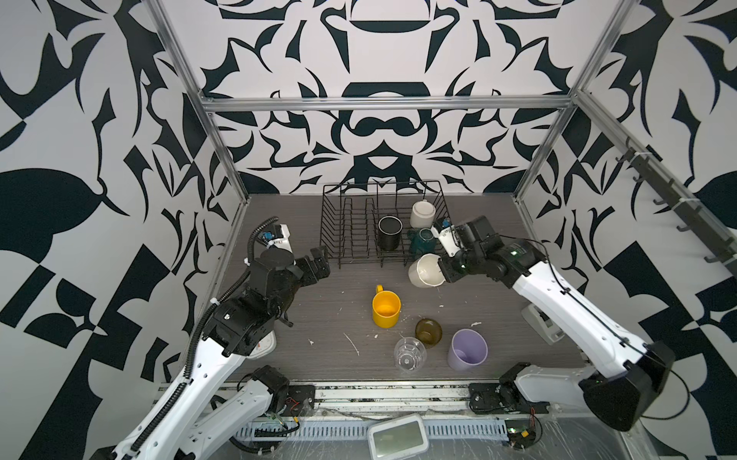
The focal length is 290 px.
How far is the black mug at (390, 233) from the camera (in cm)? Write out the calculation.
Edges: (390, 216), (390, 250)
Real size ≈ 12.1 cm
Size in the image = 250 - 216 = 34 px
Depth = focal length * real size / size in the image = 290 * 12.1 / 34 = 103.2 cm
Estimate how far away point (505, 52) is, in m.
0.85
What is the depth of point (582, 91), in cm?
90.1
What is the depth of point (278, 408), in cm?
68.1
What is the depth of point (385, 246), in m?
1.02
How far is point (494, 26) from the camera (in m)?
0.80
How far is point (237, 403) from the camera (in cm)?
57.6
